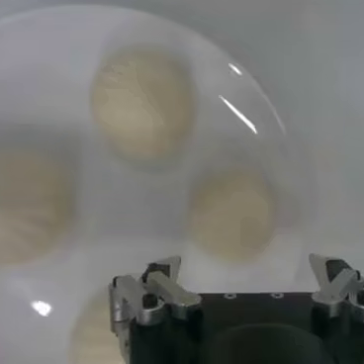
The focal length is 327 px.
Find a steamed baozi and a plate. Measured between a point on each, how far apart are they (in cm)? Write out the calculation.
Steamed baozi: pixel (142, 104), depth ≈ 26.8 cm
Plate: pixel (297, 187), depth ≈ 32.4 cm
Gap across the image ≈ 15.4 cm
Depth gap = 32.4 - 26.8 = 5.6 cm
Distance = √(gap across the image² + depth gap²) = √(15.4² + 5.6²) = 16.4 cm
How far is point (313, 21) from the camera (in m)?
0.346
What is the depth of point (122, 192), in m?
0.264
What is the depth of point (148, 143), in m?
0.271
